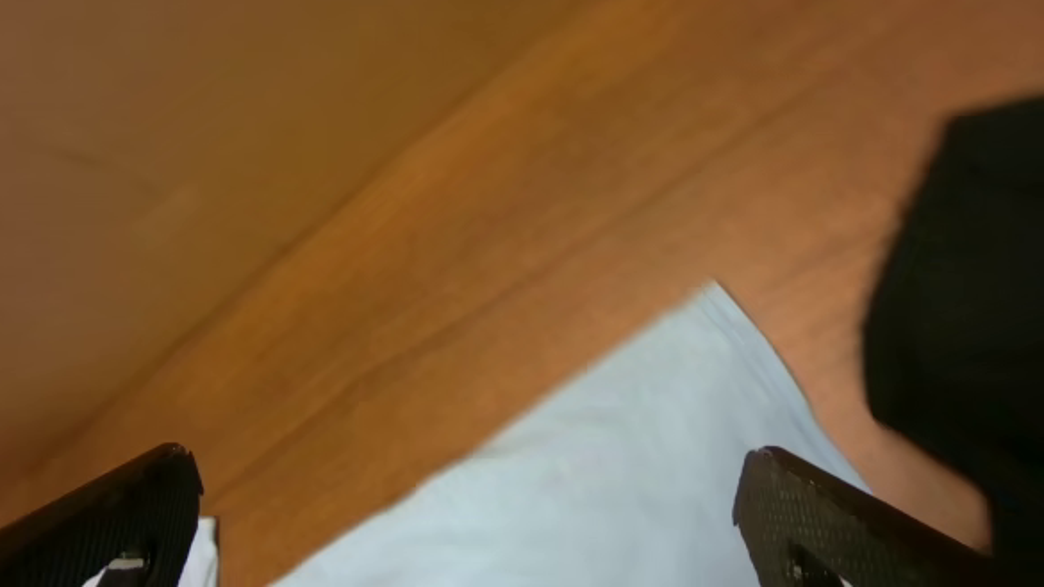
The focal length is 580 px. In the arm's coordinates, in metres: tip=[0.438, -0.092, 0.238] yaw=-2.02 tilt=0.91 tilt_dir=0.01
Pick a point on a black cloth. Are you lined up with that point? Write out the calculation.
Black cloth: pixel (955, 320)
Going straight down, the gripper lands at: (708, 478)
Offset right in the image ≈ 0.115 m
Offset up in the image ≈ 0.066 m
Image right, in the arm's axes = (cos(yaw), sin(yaw)) = (cos(-2.02), sin(-2.02)) = (-0.434, -0.901)
Image up, in the arm's axes = (-sin(yaw), cos(yaw)) = (0.901, -0.434)
Move = offset right × image right + offset up × image up = 0.115 × (-0.434, -0.901) + 0.066 × (0.901, -0.434) = (0.010, -0.132) m
Goal = tip + move = (0.438, -0.092) + (0.010, -0.132) = (0.448, -0.224) m
Distance to move = √(0.010² + (-0.132)²) = 0.132 m
Lined up (within 0.02 m)? 0.132 ≥ 0.02, so no
